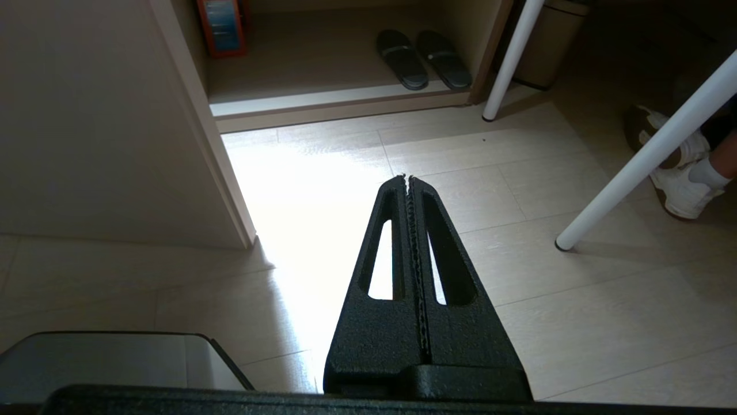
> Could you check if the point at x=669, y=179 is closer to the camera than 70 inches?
Yes
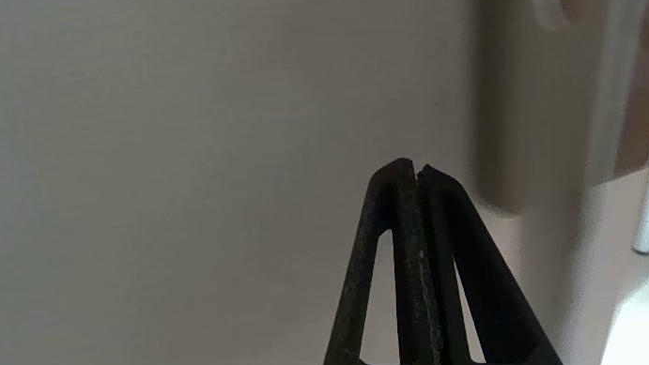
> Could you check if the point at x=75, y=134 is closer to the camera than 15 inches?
Yes
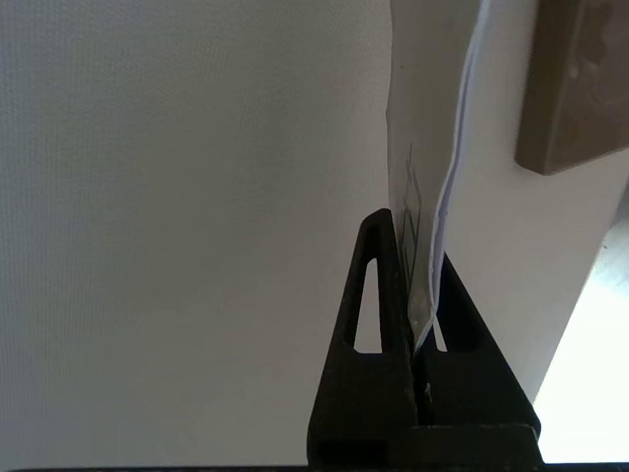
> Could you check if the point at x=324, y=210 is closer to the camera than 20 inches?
Yes
